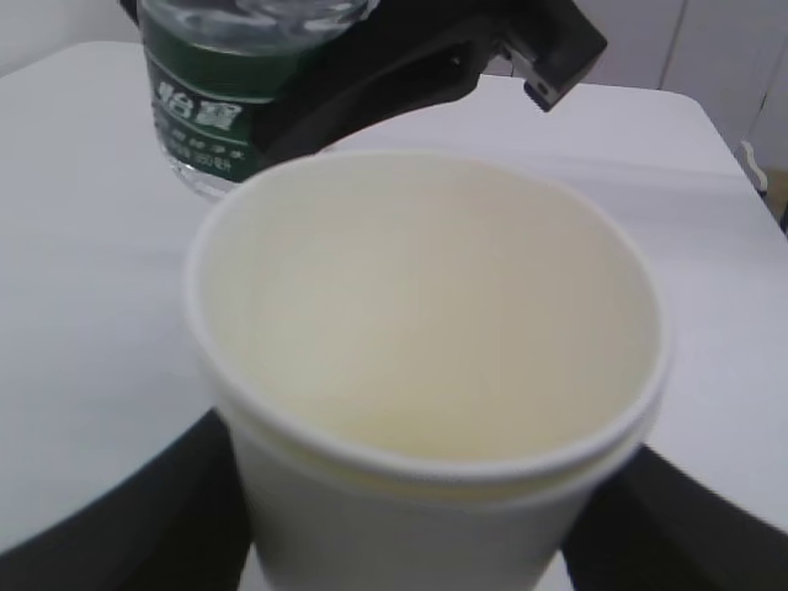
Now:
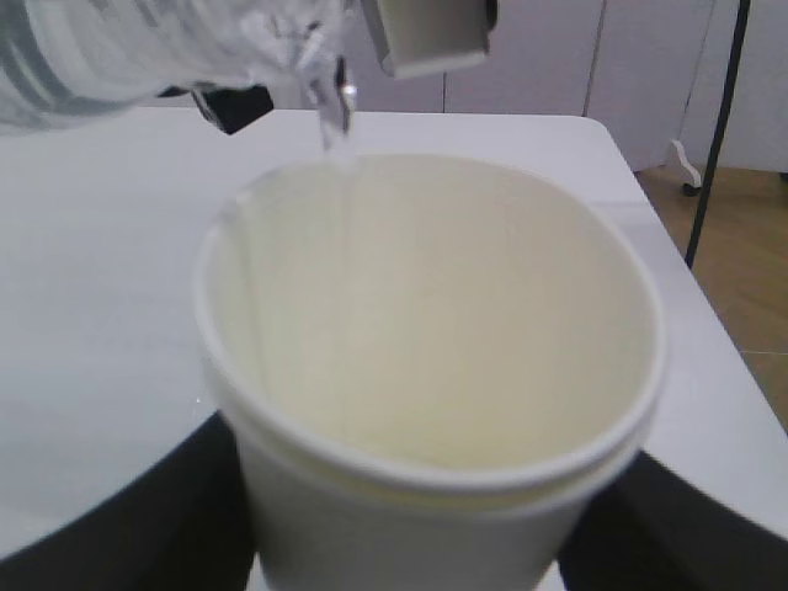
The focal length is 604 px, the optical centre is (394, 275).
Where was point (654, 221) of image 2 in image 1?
[754, 199]
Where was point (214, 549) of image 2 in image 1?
on the gripper
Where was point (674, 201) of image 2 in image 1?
hidden
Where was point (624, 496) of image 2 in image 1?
on the gripper
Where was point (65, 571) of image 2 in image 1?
on the gripper
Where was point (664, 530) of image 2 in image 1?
on the gripper
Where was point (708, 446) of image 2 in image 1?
out of view
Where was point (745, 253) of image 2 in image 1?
out of view
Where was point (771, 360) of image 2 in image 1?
out of view
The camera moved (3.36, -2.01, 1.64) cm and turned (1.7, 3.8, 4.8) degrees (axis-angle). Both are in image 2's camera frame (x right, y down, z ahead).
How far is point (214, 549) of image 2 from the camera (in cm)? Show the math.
Same point in image 1: it moves with the camera, so can't triangulate
Depth ≈ 9.0 cm
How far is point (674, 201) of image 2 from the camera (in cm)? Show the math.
Same point in image 1: hidden, so can't triangulate
Depth ≈ 218.1 cm
